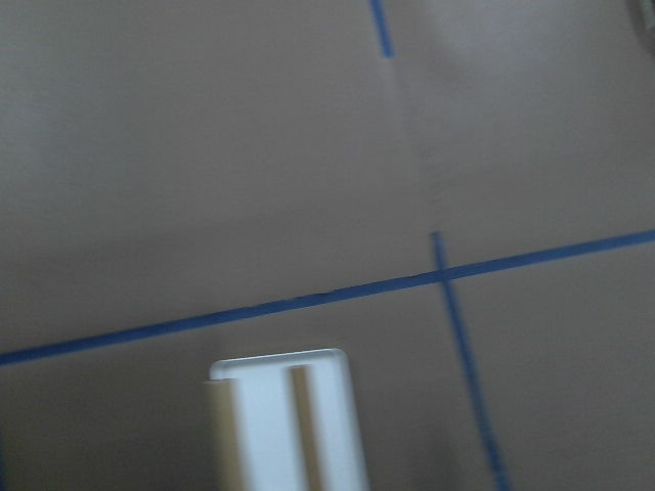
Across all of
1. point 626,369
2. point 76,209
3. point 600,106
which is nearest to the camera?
point 626,369

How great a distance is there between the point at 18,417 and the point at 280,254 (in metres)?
0.27

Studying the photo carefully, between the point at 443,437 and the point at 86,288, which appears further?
the point at 86,288

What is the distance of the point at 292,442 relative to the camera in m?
0.39

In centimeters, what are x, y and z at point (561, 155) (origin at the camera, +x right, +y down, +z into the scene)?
(19.5, -7.7, 39.7)

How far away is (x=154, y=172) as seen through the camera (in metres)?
0.43

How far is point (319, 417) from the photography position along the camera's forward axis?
387 millimetres

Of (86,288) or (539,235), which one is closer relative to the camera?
(539,235)

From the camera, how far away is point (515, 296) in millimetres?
387

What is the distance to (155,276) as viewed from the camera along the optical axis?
0.42 m

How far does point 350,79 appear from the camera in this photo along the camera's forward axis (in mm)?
422

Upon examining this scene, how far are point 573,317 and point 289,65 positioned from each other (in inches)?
12.72

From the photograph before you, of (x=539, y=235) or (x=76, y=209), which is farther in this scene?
(x=76, y=209)

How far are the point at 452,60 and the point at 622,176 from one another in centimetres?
17.1

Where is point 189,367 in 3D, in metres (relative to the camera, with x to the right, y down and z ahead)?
(-0.117, 0.102, 0.404)

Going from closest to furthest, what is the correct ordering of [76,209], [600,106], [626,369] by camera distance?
[626,369] < [600,106] < [76,209]

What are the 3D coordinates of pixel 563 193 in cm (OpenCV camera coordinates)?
(19.5, -4.5, 39.3)

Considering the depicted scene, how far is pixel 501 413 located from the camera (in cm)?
37.6

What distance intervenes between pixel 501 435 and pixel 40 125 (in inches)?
19.23

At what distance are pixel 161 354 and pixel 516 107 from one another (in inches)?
14.54

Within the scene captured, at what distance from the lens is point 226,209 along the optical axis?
1.373 ft

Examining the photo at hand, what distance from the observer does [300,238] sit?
16.11 inches

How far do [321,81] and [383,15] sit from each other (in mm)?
81
